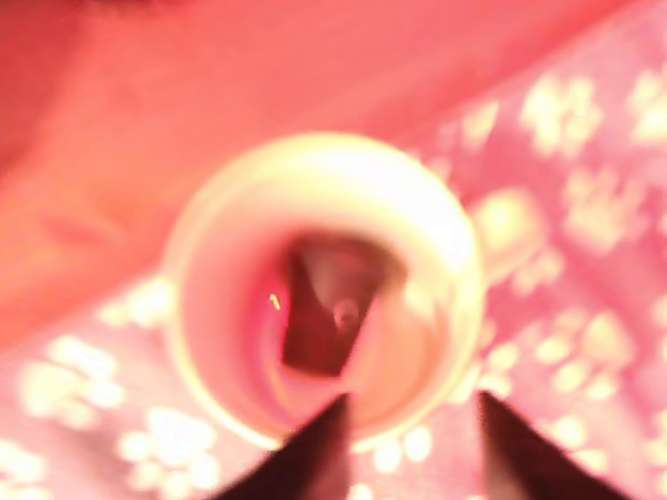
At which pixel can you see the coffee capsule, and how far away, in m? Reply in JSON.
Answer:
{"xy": [331, 319], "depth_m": 0.271}

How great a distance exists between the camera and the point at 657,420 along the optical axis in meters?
0.27

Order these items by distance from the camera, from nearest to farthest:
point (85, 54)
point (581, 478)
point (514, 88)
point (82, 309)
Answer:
1. point (581, 478)
2. point (82, 309)
3. point (514, 88)
4. point (85, 54)

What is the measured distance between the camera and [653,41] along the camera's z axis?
330 mm

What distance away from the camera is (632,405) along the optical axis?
0.887ft

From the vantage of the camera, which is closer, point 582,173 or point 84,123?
point 582,173

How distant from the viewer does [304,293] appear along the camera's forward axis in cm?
27.1

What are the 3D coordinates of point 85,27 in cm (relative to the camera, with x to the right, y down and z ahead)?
(-12.8, -11.6, 35.9)

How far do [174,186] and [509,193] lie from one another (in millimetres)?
160

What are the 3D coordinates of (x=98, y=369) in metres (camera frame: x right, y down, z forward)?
(-0.101, 0.052, 0.294)

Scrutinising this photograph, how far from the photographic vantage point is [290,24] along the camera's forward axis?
1.155 ft

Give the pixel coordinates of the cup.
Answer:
[205,334]

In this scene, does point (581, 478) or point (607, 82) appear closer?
point (581, 478)

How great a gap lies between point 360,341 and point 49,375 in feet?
0.45

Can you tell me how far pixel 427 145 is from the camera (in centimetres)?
32.2

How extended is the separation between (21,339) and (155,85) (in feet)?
0.45

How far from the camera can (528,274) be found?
0.29 meters

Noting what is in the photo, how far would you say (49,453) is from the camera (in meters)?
0.28

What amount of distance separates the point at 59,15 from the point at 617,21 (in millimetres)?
292
